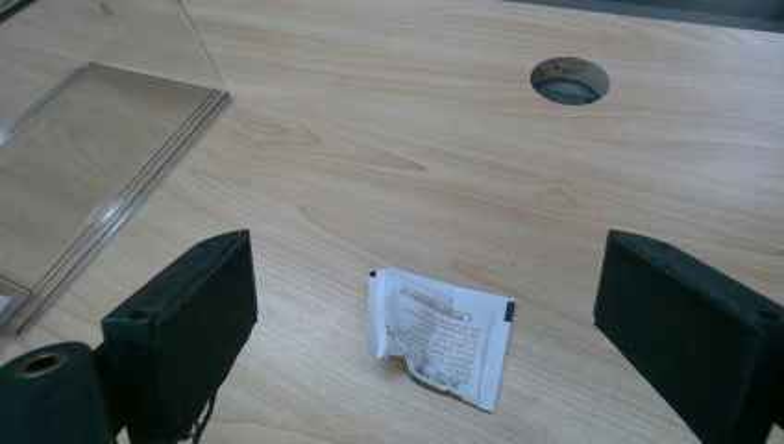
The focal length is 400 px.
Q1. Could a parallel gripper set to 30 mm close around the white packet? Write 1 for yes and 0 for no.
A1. 0

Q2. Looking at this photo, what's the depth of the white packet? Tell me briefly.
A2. The range from the camera to the white packet is 180 mm.

